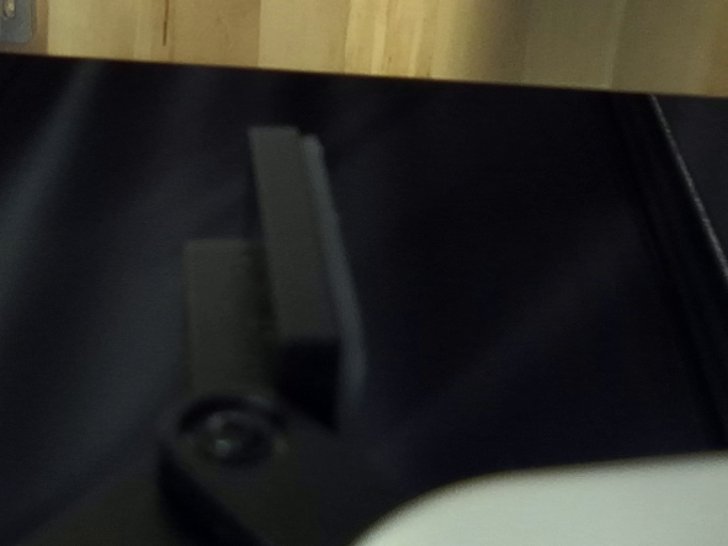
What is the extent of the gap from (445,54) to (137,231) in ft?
1.197

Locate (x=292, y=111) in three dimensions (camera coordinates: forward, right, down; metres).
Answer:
(0.964, -0.054, -0.119)

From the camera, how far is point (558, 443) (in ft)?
2.249

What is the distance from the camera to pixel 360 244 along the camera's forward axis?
32.40 inches

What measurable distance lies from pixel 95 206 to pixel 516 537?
31.69 inches

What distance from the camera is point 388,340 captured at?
738 mm

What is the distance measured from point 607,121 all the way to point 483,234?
18.6 cm

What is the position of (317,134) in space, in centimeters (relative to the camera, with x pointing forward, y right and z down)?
(93.4, -3.4, -9.9)

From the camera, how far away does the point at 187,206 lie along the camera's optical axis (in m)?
0.876

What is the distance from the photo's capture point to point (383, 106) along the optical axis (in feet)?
3.238

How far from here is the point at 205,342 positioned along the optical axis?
0.122 metres

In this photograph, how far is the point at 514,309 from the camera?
781 millimetres

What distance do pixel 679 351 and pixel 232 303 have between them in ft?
2.222

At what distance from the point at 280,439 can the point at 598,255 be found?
29.95 inches

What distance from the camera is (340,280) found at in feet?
0.386

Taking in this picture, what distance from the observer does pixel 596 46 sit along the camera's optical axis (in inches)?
20.82

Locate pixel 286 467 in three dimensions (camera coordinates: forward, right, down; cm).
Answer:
(10.1, -0.6, 1.5)
